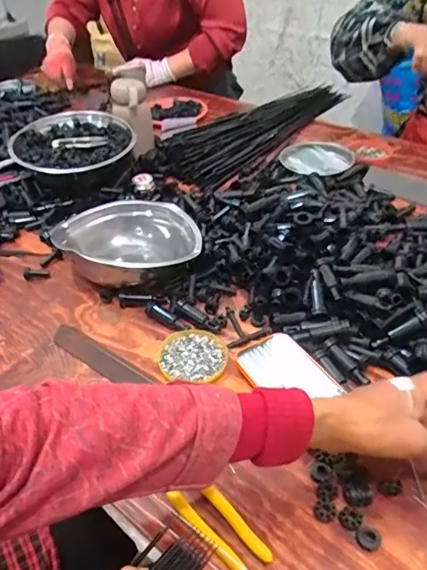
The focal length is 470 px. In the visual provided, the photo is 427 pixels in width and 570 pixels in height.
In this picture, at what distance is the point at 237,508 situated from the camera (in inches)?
16.58

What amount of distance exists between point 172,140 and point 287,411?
0.738 m

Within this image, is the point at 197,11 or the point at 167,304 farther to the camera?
the point at 197,11

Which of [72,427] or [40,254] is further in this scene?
[40,254]

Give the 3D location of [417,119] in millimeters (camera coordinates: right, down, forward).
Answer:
(497, -398, 1271)

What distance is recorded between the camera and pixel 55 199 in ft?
2.733

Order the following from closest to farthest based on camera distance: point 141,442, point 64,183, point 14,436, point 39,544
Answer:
point 14,436 → point 141,442 → point 39,544 → point 64,183

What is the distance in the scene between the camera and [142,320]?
626mm

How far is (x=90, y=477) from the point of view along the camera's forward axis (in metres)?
0.294

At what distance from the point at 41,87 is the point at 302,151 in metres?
0.786

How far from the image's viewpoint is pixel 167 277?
2.180ft

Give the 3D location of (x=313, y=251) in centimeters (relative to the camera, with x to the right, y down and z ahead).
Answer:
(13.5, -4.2, 67.2)

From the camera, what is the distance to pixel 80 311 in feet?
2.104

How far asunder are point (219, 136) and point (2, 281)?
0.528 metres

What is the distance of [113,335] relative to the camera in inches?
23.68

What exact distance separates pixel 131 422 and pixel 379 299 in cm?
38.7

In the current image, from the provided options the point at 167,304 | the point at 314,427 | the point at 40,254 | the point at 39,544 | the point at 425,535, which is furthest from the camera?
the point at 40,254

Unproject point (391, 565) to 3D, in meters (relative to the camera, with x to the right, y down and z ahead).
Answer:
(0.151, 0.239, 0.385)

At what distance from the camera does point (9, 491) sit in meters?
0.260

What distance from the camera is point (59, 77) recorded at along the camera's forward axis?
1302 millimetres

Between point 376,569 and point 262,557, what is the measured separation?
0.095m

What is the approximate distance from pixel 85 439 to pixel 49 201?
627mm

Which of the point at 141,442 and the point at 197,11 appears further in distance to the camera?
the point at 197,11
